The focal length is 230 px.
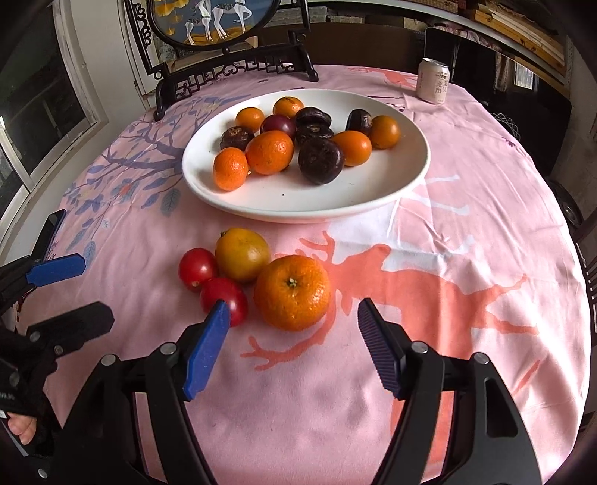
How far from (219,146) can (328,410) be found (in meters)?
0.28

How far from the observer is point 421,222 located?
171mm

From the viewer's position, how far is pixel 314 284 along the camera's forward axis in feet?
0.40

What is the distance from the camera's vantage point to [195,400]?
4.39 inches

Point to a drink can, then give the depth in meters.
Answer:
(433, 80), 0.288 meters

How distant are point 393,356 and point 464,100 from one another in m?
0.58

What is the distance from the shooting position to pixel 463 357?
105 mm

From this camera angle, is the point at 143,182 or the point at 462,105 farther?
the point at 462,105

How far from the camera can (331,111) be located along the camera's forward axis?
0.27 metres

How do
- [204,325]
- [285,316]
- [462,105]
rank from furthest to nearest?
[462,105] → [285,316] → [204,325]

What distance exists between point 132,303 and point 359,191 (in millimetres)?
218

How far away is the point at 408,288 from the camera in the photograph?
0.463 ft

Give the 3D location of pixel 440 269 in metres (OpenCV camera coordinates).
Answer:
(0.105, 0.019, 0.143)

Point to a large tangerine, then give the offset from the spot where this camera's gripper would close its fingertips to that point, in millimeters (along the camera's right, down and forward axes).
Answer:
(293,287), offset (-2, -13, -10)

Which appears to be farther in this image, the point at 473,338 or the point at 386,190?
the point at 386,190

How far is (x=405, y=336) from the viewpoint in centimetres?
8.1

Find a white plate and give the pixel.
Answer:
[373, 194]

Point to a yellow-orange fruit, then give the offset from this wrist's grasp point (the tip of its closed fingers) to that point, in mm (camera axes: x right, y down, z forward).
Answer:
(243, 254), offset (-33, -30, 9)

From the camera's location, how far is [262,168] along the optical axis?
0.19m

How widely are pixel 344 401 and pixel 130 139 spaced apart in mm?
588

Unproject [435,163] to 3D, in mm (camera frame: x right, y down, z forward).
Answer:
(156, -90, 211)
